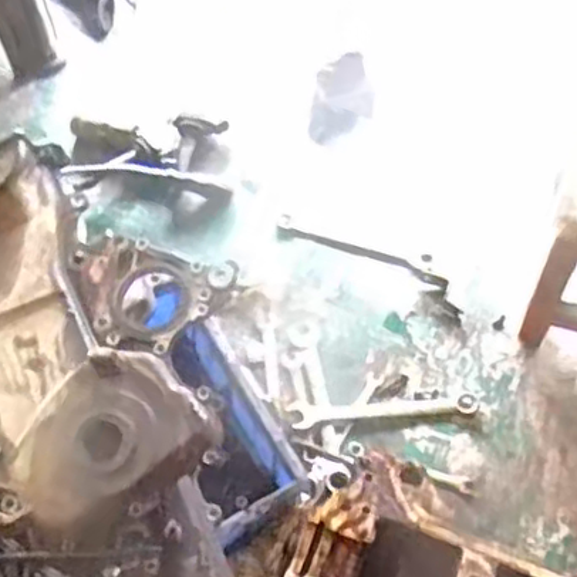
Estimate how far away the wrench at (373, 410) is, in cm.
102.4
